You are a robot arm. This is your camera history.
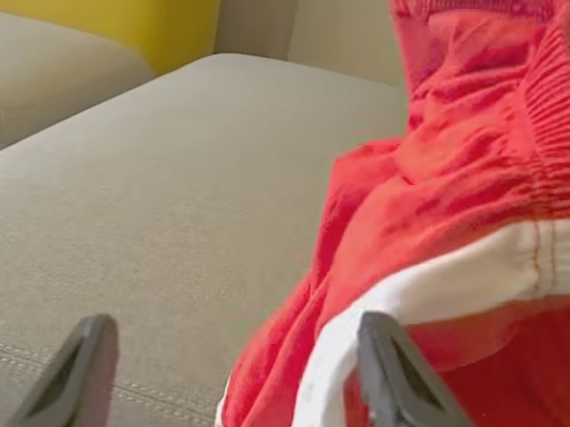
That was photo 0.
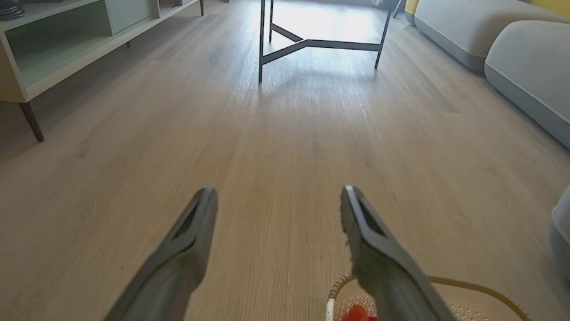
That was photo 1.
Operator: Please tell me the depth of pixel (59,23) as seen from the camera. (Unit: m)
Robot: 1.262
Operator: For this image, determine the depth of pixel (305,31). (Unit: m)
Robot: 2.163
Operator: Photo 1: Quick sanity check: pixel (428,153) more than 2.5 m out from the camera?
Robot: No.
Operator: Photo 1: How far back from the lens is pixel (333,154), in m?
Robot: 1.014
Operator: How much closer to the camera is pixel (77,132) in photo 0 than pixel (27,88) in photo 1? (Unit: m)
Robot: 0.181
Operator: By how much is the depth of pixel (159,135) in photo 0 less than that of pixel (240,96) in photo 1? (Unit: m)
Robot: 0.594
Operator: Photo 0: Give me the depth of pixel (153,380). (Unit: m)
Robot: 0.401
